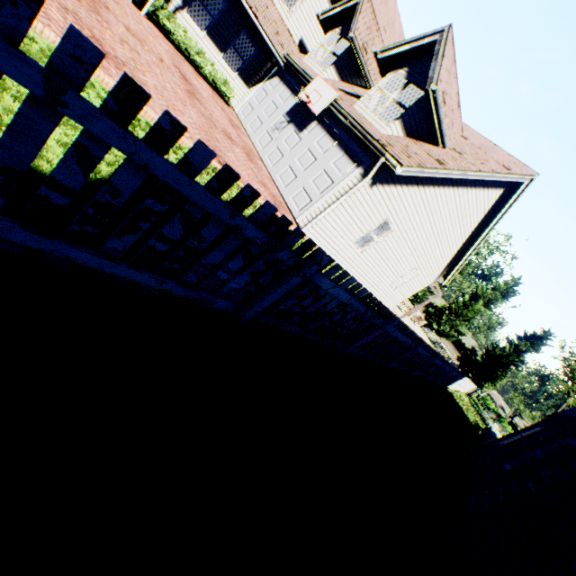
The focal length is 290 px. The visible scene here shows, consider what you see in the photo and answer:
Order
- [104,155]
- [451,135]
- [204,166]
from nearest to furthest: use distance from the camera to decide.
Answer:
[104,155] < [204,166] < [451,135]

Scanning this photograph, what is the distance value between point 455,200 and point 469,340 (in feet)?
187

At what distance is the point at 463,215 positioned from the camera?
12.2m

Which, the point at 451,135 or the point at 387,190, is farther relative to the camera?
the point at 451,135

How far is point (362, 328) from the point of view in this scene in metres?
4.79

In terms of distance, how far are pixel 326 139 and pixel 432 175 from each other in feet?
13.0

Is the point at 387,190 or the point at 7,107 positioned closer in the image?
the point at 7,107

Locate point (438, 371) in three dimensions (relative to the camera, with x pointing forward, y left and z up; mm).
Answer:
(11836, -6195, -3421)

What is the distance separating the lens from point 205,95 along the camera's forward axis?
36.5ft

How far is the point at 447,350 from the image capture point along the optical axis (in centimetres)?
5775

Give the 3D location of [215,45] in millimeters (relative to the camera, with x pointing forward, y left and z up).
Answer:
(12906, 3247, 10869)

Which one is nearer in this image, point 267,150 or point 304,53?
point 267,150

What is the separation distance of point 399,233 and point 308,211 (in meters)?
4.17

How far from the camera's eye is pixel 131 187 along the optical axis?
1630mm

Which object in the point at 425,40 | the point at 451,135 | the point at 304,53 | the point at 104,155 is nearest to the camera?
the point at 104,155

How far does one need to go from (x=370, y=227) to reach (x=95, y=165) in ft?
33.2

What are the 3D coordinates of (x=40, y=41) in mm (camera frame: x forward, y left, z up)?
(3777, 3240, 3228)

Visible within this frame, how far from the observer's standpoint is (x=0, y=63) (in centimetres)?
106

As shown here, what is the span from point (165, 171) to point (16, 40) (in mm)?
672

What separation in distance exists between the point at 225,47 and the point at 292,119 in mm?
4995

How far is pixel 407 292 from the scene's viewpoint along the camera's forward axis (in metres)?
16.6

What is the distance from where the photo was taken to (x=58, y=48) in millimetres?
1114

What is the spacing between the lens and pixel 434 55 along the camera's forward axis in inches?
339
